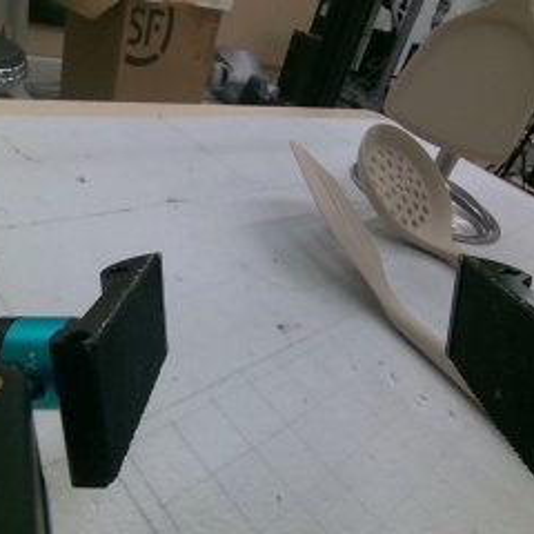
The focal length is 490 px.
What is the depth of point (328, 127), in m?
0.56
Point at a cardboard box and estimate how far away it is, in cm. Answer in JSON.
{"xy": [139, 43], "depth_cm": 162.8}
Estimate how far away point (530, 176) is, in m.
2.88
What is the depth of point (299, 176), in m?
0.41
